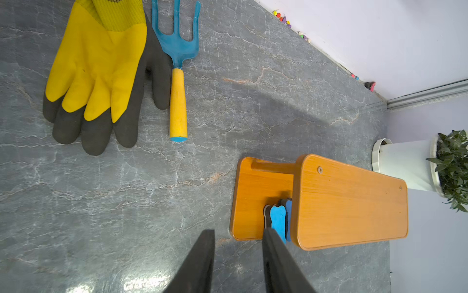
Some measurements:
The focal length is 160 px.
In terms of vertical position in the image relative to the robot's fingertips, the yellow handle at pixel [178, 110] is further up.
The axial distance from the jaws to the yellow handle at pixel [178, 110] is 170 mm.
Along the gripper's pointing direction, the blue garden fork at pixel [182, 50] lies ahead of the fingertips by 233 mm.
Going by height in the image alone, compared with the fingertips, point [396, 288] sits lower.
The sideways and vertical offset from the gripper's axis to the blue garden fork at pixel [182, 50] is 83 mm left and 95 mm up.
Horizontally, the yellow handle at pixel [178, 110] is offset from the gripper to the left.
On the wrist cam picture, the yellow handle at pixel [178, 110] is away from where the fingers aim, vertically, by 22 mm up.
